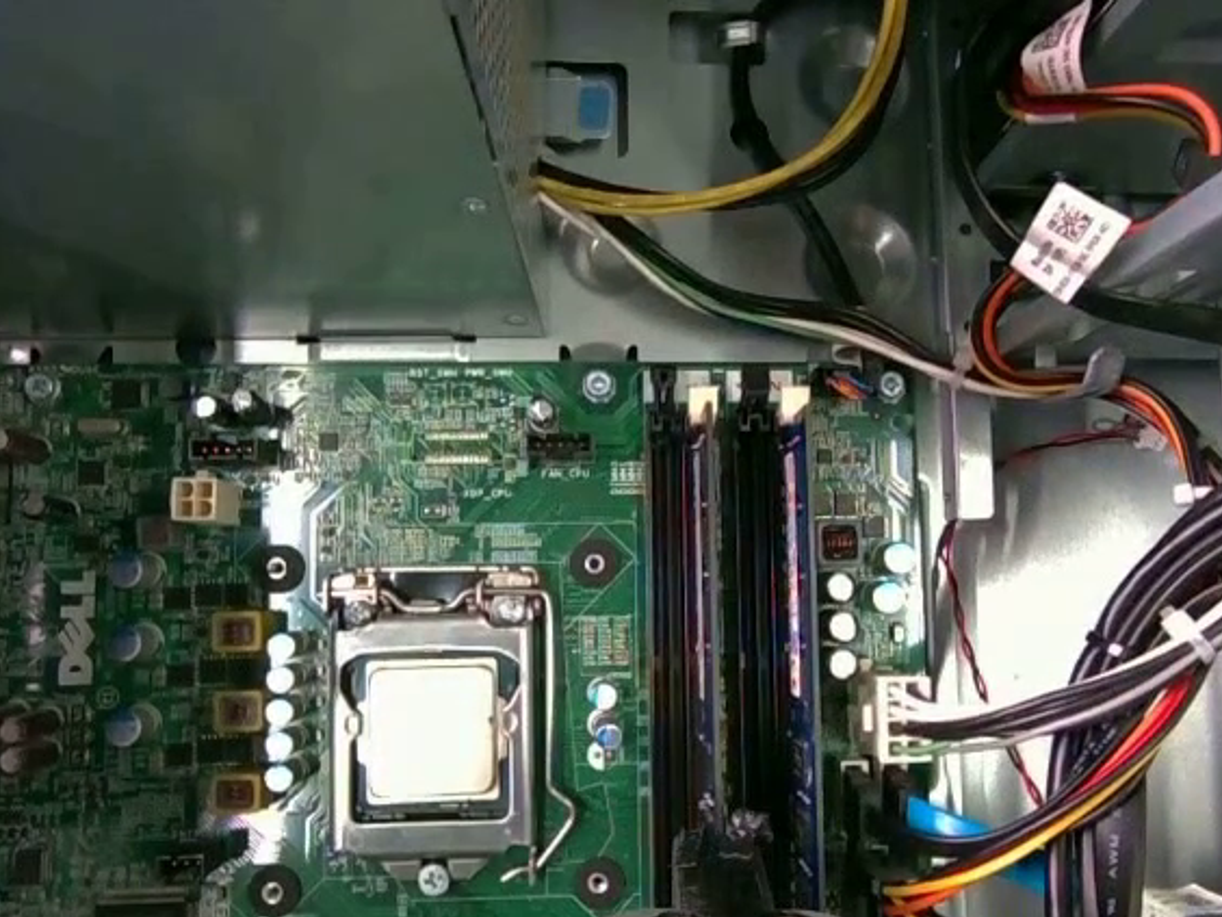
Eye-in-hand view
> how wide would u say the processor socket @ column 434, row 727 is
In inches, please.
about 1.8 in
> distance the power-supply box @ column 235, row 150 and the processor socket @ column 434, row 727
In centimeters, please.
about 12.4 cm
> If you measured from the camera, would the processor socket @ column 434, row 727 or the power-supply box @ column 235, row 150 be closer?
the power-supply box
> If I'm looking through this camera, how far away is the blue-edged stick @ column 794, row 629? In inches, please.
about 7.5 in
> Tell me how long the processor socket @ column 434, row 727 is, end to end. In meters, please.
about 0.066 m
